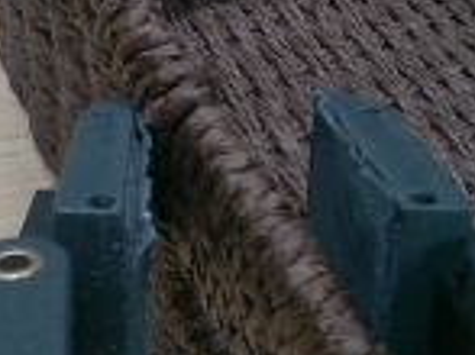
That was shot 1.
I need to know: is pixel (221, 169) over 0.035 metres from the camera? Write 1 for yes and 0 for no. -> 1
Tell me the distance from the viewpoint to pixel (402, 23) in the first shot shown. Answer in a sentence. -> Its depth is about 0.272 metres.
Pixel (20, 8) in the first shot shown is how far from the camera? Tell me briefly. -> Roughly 0.180 metres from the viewpoint.
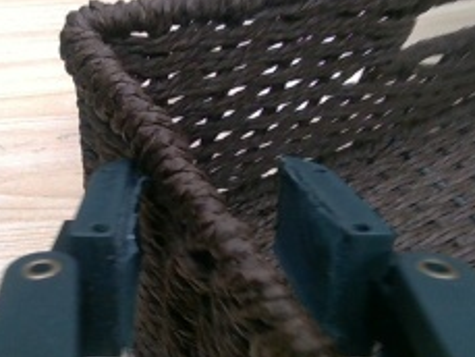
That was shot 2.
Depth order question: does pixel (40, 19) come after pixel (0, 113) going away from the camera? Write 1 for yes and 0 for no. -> 1
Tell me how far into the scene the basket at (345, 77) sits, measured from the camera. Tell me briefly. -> About 0.221 metres.
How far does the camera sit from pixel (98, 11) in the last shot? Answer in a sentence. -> Pixel (98, 11) in the last shot sits about 0.135 metres away.
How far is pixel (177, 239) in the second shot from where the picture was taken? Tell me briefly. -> Roughly 0.091 metres.
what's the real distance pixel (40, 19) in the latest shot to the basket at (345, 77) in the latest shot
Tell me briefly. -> Approximately 0.221 metres.
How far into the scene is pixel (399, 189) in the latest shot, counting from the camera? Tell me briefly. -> Approximately 0.253 metres.
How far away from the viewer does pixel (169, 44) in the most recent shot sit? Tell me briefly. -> 0.155 metres or so.
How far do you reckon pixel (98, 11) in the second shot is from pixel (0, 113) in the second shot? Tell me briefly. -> About 0.146 metres.
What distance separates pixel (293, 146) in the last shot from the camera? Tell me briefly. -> About 0.233 metres.
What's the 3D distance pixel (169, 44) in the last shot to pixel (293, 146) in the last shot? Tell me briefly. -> roughly 0.098 metres
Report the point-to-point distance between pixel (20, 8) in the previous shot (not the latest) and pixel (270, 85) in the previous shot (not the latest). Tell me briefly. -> 0.096 metres or so.
